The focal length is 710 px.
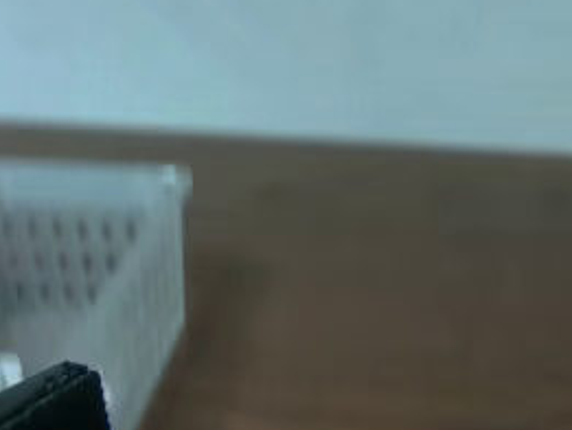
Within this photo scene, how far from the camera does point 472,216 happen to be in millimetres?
518

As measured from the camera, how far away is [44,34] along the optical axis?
2.090 ft

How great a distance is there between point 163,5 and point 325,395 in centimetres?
36.7

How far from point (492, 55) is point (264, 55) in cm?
19.0

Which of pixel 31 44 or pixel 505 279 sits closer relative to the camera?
pixel 505 279

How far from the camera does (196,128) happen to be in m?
0.653

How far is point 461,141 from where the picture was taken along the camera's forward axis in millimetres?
603

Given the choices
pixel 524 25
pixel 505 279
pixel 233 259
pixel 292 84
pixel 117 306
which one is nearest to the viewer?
pixel 117 306

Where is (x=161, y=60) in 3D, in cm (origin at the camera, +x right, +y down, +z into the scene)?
(-10.1, -13.1, 62.5)

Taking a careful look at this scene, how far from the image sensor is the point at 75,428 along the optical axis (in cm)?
10.2

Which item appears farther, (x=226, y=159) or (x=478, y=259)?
(x=226, y=159)

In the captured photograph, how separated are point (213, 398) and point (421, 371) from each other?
0.108 metres

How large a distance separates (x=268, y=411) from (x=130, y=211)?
0.433ft

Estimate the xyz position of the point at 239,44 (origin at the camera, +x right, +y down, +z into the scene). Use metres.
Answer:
(-0.036, -0.141, 0.602)

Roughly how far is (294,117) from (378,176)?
3.84 inches

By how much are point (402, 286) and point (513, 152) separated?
8.72 inches

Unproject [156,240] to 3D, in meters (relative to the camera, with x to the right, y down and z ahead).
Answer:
(-0.061, 0.012, 0.373)

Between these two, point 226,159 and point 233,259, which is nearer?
point 233,259

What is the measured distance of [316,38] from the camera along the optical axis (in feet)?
1.915

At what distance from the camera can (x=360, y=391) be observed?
37.5 cm

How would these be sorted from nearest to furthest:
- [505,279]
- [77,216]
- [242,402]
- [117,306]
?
[117,306]
[242,402]
[77,216]
[505,279]

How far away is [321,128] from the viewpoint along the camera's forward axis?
62.5 centimetres

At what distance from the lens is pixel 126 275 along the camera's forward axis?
0.335m
